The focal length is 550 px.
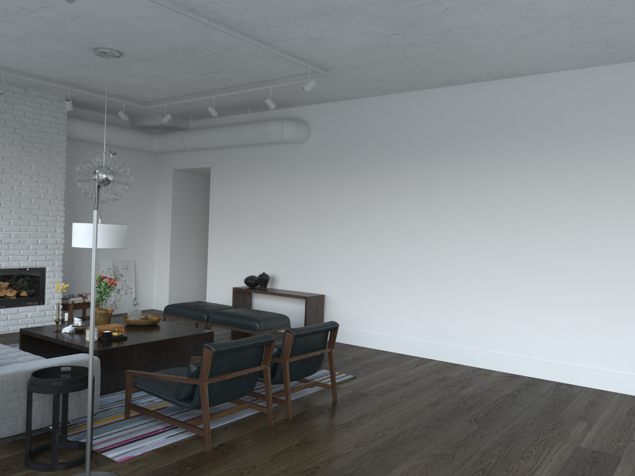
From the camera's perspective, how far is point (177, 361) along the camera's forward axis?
208 inches

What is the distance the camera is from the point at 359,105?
718 cm

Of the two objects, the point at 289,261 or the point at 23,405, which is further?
the point at 289,261

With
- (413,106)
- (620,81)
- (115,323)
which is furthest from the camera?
(413,106)

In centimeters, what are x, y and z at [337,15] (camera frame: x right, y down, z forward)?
(16, -181, 445)

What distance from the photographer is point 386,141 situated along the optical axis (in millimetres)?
6937

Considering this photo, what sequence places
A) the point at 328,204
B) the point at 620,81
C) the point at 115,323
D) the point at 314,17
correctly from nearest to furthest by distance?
the point at 314,17
the point at 620,81
the point at 115,323
the point at 328,204

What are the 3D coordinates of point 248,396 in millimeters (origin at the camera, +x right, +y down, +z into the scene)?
(-601, 1378, 4781)

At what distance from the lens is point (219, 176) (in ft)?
28.6

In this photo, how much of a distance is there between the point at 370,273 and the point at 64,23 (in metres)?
4.34

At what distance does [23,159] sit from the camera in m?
7.23

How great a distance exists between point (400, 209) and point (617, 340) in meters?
2.75

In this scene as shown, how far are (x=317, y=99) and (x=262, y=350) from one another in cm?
420

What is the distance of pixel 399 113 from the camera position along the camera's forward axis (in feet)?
22.4

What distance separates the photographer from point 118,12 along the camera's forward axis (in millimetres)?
4568

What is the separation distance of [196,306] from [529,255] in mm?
3985

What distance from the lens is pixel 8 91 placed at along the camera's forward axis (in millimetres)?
7031

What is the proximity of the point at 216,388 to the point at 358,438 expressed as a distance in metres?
1.07

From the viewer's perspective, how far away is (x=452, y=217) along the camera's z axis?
21.0ft

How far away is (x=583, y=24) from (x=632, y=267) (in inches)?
92.9

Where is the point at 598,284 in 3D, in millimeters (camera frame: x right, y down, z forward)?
(2801, 461, 5489)

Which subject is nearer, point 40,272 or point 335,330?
point 335,330

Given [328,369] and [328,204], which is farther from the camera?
[328,204]
